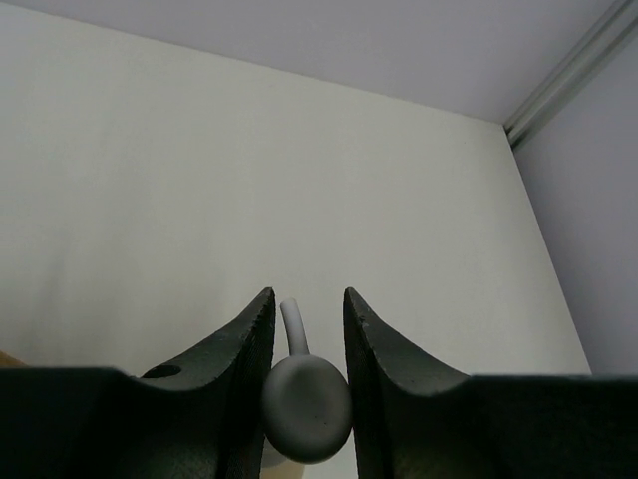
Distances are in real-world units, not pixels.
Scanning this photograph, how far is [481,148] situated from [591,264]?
0.652 ft

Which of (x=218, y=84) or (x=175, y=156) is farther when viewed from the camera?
(x=218, y=84)

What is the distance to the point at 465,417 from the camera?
1.64 inches

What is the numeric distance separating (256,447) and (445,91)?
0.52 m

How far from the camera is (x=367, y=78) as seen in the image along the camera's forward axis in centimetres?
50.2

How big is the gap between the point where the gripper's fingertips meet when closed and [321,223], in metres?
0.24

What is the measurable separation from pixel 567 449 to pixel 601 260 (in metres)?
0.49

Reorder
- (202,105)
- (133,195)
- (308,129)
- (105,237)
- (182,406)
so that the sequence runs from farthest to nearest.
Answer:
(308,129) → (202,105) → (133,195) → (105,237) → (182,406)

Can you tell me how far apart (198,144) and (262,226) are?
112 mm

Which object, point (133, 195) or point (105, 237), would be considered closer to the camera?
point (105, 237)

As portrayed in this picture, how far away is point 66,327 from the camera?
276 mm

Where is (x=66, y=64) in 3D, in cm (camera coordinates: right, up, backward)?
(-26.0, 18.3, -39.7)

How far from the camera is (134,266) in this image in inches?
12.29

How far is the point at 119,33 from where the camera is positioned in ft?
1.45

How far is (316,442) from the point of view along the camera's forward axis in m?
0.09

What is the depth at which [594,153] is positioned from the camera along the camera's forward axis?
450mm

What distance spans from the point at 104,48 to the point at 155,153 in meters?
0.16

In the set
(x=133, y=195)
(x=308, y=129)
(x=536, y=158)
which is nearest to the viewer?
(x=133, y=195)

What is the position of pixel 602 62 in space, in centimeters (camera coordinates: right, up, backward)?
(33.0, 21.0, -45.0)

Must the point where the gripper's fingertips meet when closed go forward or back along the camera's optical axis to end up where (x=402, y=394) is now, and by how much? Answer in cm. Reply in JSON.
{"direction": "back", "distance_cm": 9.1}

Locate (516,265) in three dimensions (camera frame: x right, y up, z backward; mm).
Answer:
(221, -26, -433)

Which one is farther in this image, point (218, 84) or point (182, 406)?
point (218, 84)

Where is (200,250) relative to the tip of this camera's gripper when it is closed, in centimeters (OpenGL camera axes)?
(-9.8, 1.3, -18.6)

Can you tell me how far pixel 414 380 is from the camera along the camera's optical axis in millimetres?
69

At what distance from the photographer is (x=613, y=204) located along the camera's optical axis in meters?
0.42

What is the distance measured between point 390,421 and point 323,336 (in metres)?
0.27

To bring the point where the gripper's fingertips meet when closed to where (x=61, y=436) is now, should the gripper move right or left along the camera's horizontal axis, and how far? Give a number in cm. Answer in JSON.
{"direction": "left", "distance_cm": 1.7}
